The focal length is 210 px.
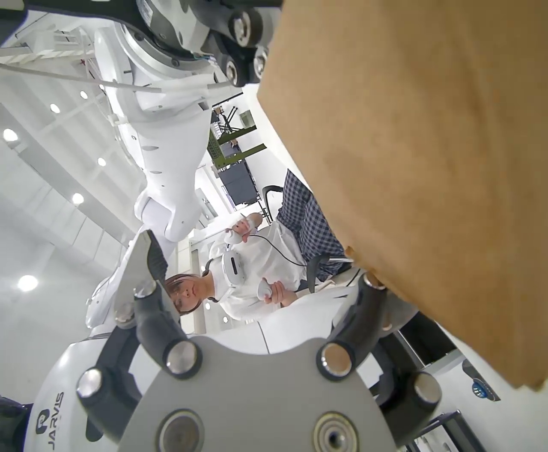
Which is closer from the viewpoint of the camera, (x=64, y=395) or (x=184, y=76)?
(x=184, y=76)

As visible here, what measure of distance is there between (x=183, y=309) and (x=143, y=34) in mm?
864

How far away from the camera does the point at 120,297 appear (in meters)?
0.083

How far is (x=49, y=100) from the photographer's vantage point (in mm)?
4074

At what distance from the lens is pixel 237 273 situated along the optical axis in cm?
82.7

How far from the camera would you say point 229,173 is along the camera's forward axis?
5.154 metres

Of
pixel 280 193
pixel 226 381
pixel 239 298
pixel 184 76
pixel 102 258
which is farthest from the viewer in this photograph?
pixel 102 258

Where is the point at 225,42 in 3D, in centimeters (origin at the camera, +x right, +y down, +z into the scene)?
(-1.6, -6.6, 7.4)

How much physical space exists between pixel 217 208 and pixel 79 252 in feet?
10.866

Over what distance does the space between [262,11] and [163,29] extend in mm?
99

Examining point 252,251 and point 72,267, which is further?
point 72,267

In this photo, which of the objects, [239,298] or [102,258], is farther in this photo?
[102,258]

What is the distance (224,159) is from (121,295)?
87.6 cm

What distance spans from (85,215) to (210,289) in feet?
16.526

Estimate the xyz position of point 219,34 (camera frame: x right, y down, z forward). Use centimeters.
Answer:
(-1.9, -7.0, 7.4)

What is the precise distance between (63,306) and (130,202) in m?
2.863

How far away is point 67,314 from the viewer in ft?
10.628

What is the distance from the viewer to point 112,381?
0.060 meters

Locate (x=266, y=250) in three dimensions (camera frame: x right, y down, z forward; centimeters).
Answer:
(-0.8, 14.4, 87.9)

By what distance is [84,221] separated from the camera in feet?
13.354

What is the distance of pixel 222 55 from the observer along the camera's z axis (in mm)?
76

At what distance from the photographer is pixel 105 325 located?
0.413 m

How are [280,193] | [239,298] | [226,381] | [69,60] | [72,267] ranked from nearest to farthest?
[226,381], [239,298], [280,193], [72,267], [69,60]
